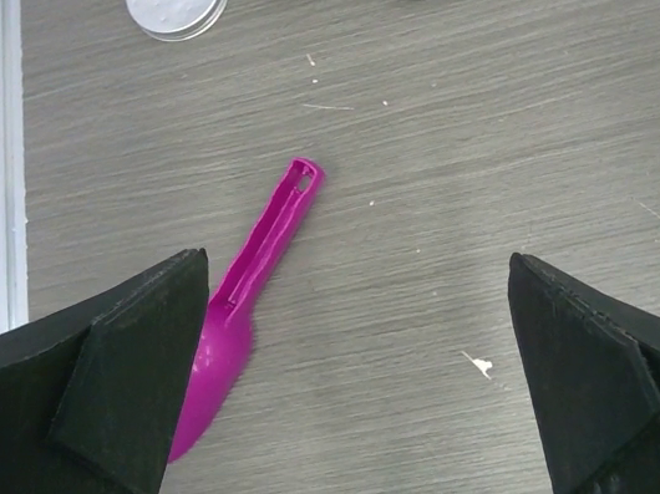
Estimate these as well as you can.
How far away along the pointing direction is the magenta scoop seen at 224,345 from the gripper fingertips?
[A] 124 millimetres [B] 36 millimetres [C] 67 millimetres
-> [C] 67 millimetres
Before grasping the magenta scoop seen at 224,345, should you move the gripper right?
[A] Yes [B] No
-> [B] No
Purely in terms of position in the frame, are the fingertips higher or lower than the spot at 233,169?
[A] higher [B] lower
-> [B] lower
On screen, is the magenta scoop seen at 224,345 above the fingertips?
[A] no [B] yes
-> [A] no
